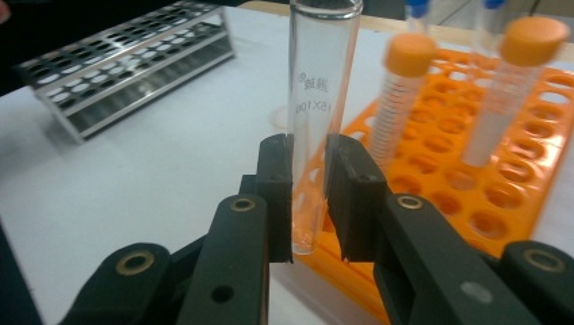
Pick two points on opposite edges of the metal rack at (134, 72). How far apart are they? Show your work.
Physical span ≈ 23.8 cm
Edge pixels: (46, 105), (228, 32)
Span in the image = √((228 − 46)² + (105 − 32)²) = 196 px
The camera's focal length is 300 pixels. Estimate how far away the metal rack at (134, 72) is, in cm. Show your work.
Distance from the camera = focal length × physical span ÷ span in the image = 300 × 23.8 ÷ 196 = 36.4 cm
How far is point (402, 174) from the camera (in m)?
0.18
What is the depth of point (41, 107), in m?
0.42
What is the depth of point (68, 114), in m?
0.32
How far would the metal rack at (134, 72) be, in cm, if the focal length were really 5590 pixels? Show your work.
Distance from the camera = focal length × physical span ÷ span in the image = 5590 × 23.8 ÷ 196 = 678.8 cm
